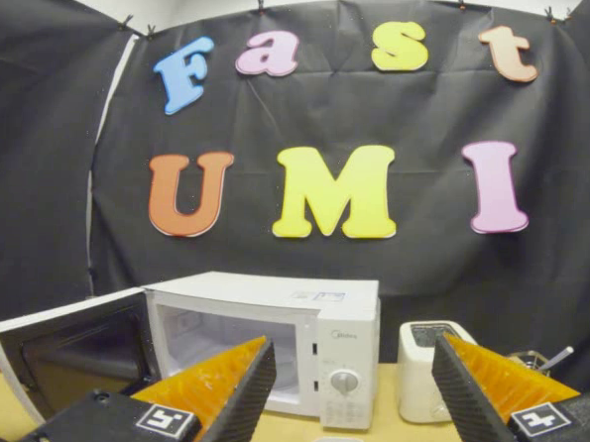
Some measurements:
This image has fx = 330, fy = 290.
- point <131, 86> depth from viewpoint: 102.7 cm.
- point <92, 267> depth from viewpoint: 95.6 cm.
- point <103, 256> depth from viewpoint: 96.4 cm.
- point <219, 255> depth from viewpoint: 98.3 cm.
- point <414, 51> depth from viewpoint: 88.9 cm.
- point <481, 207> depth from viewpoint: 75.1 cm.
- depth of point <580, 320>: 59.3 cm.
- point <103, 256> distance from point <481, 207>: 121.0 cm.
